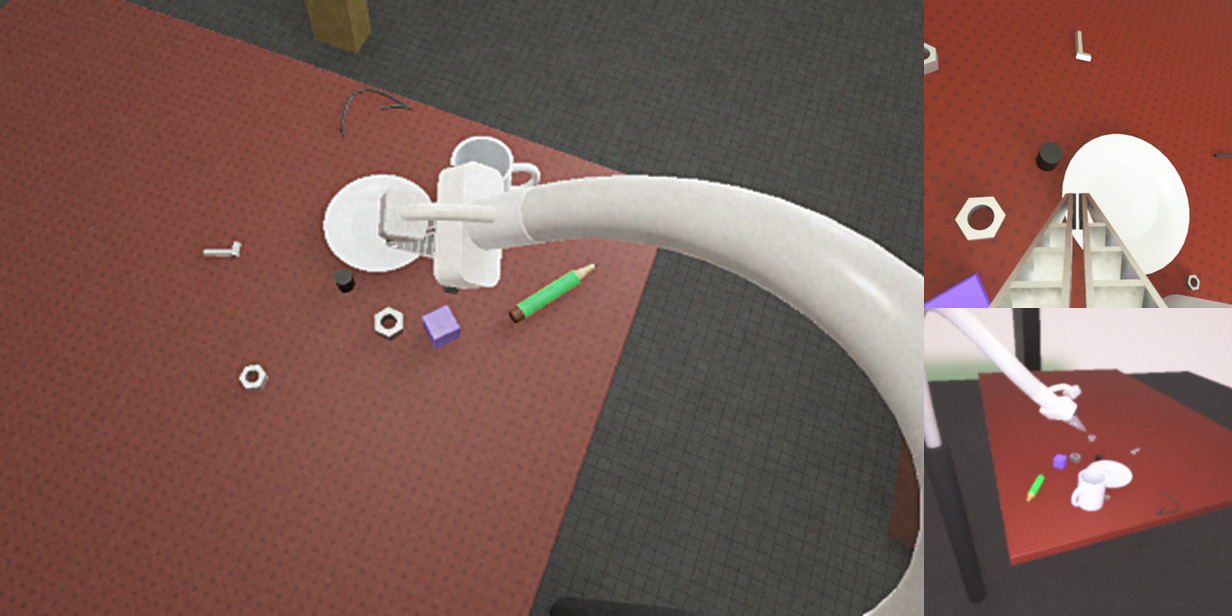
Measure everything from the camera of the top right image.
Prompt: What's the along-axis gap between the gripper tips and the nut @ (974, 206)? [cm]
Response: 7.9 cm

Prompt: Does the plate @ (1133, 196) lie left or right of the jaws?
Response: Right

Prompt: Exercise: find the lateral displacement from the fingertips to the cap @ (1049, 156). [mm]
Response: 26 mm to the left

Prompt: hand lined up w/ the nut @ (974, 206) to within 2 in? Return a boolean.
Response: False

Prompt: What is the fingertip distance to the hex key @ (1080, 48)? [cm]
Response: 25.7 cm

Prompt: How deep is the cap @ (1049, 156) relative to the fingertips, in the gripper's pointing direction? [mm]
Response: 120 mm

